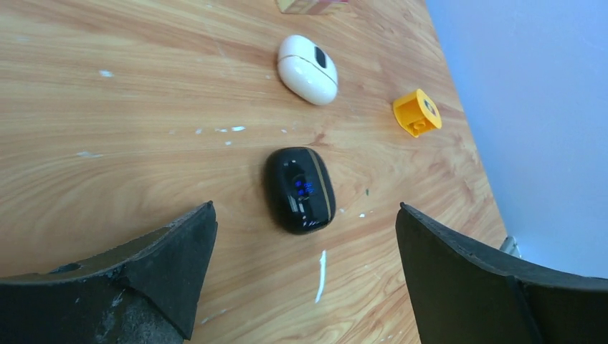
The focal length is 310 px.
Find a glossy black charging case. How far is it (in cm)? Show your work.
Pixel: (300, 197)
Edge pixels: (286, 148), (310, 231)
Apparent size = sqrt((310 - 286)^2 + (231 - 148)^2) = 86 px
Real size: about 5.1 cm
Depth = focal length * real size / apparent size = 310 * 5.1 / 86 = 18.4 cm
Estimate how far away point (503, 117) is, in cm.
62.2
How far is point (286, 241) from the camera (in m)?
0.187
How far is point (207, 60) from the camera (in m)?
0.182
